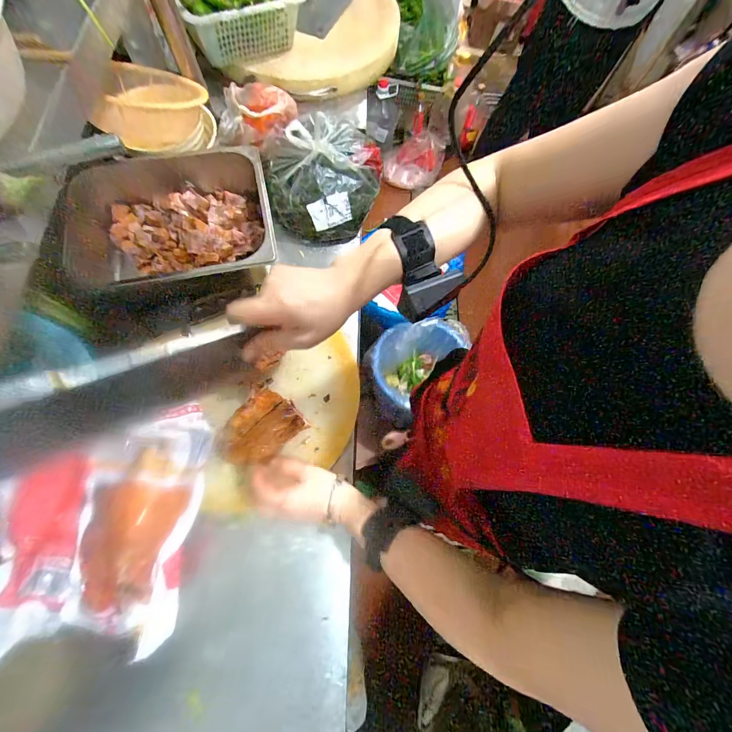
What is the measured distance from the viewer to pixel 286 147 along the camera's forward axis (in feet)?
1.910

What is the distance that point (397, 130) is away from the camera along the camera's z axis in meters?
1.505

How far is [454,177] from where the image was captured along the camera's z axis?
324 mm

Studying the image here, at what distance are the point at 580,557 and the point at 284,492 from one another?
0.974 feet

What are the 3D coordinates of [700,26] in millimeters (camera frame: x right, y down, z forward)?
(1096, -1112, 1095)

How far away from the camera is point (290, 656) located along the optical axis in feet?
1.556

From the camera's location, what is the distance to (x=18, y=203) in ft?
0.911

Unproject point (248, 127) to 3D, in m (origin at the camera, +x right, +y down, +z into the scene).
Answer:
(-0.201, -0.409, 0.574)

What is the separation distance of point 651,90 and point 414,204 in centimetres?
18.7

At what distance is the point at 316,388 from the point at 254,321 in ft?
0.930

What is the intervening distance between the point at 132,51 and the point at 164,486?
2.441ft

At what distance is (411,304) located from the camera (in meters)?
0.339

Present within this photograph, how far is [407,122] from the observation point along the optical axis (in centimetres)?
149.6

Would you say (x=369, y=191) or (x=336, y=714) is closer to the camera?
(x=336, y=714)

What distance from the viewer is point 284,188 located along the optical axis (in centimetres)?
59.8

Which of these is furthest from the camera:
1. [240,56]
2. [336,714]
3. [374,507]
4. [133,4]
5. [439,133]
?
[439,133]

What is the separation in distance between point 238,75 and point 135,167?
325 millimetres

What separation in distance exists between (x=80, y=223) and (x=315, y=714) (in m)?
0.827

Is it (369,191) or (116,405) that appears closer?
(116,405)

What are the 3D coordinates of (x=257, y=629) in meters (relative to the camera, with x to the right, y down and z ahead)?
(-0.157, 0.381, 0.484)

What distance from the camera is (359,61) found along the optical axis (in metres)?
0.846

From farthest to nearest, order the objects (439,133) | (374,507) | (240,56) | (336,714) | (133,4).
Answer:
(439,133), (240,56), (133,4), (336,714), (374,507)
